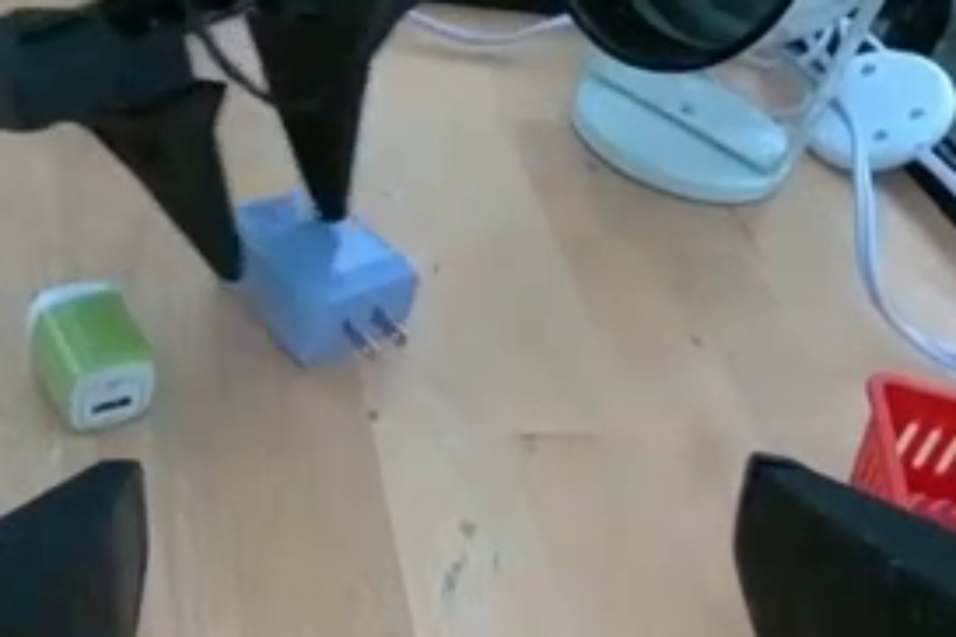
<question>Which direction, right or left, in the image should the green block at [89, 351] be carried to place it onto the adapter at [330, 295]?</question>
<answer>right</answer>
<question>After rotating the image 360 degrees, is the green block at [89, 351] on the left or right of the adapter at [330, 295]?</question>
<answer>left</answer>
